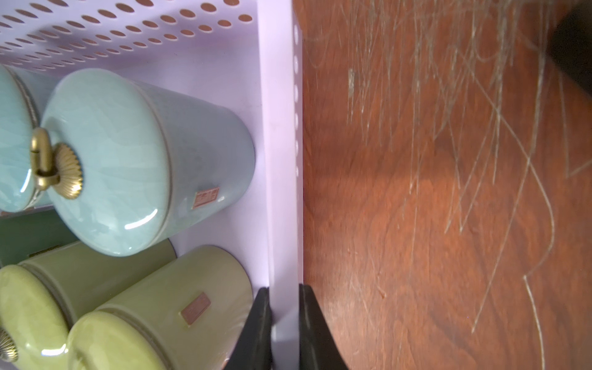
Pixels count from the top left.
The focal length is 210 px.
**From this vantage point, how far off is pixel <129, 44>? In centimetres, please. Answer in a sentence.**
In camera coordinates, pixel <129, 44> has a depth of 14.0 cm.

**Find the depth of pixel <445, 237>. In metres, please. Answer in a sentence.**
The camera sees pixel <445, 237> at a depth of 0.124 m.

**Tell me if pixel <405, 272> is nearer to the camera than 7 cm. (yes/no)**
no

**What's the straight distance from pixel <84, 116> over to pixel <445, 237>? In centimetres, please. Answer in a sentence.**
The vector from pixel <84, 116> to pixel <445, 237> has a length of 18.7 cm.

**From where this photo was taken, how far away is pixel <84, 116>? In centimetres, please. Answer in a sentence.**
From where the picture was taken, pixel <84, 116> is about 8.0 cm away.

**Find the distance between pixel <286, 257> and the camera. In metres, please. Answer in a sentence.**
Along the camera's viewing axis, pixel <286, 257> is 0.066 m out.

